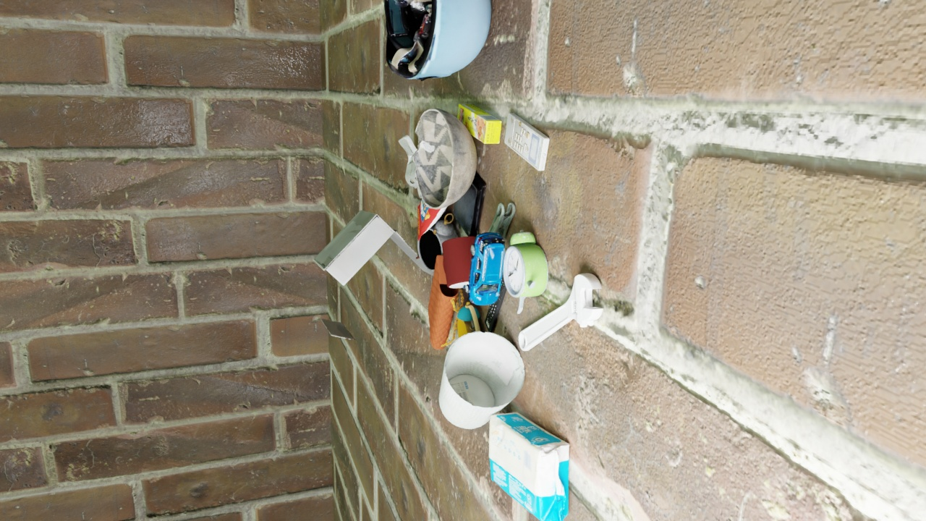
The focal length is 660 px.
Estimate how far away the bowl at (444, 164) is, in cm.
119.2
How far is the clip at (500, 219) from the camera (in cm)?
110.7
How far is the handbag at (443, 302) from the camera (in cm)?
134.2
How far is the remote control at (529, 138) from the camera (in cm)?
102.1
